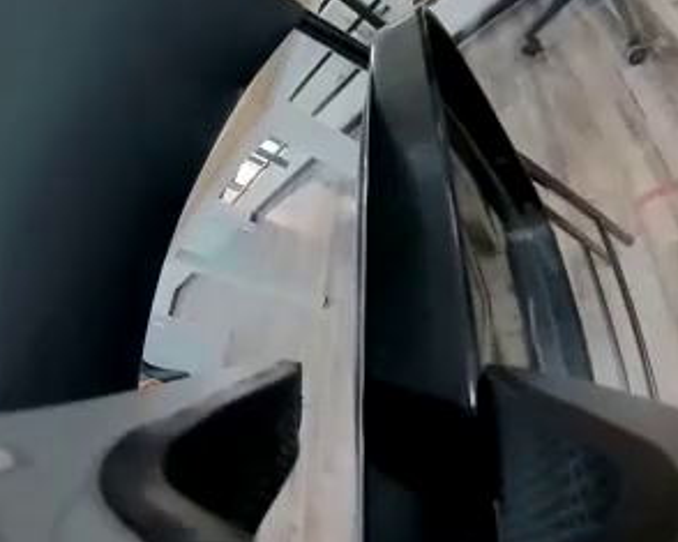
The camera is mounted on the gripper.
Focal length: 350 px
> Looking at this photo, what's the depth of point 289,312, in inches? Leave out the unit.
78.6
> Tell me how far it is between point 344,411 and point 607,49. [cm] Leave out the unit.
156.0
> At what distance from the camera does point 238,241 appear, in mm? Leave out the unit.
3197
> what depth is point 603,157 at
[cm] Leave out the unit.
69.4
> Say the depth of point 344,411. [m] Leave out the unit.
1.357
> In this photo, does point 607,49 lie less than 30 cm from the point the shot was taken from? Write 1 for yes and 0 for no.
0
